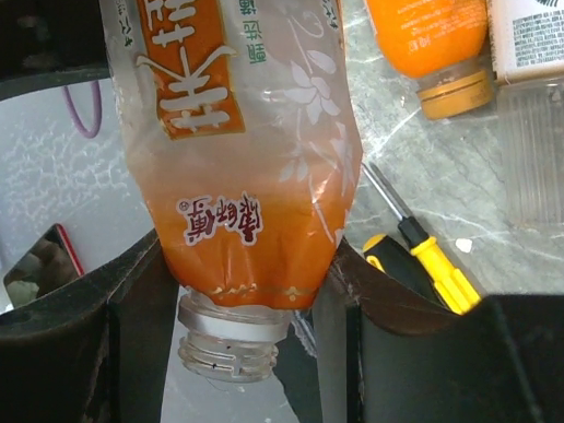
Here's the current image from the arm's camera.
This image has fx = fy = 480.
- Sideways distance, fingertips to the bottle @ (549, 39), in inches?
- right 5.6 in
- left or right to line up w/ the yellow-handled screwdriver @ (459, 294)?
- right
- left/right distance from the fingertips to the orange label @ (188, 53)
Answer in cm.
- left 1.2 cm
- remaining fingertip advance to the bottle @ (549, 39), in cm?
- 11.4 cm
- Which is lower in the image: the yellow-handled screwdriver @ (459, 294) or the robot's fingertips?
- the yellow-handled screwdriver @ (459, 294)
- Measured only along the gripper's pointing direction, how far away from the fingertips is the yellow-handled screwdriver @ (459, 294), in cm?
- 5.1 cm
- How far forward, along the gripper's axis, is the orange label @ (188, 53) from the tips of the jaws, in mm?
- 7 mm
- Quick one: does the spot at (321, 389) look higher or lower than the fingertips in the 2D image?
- lower
